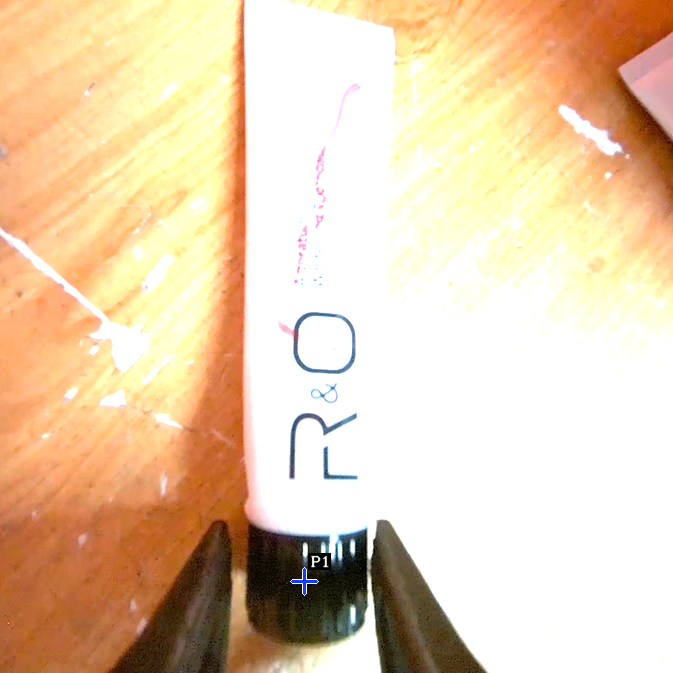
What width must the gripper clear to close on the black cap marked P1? Roughly 2.7 cm
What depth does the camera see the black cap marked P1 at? Roughly 7.9 cm
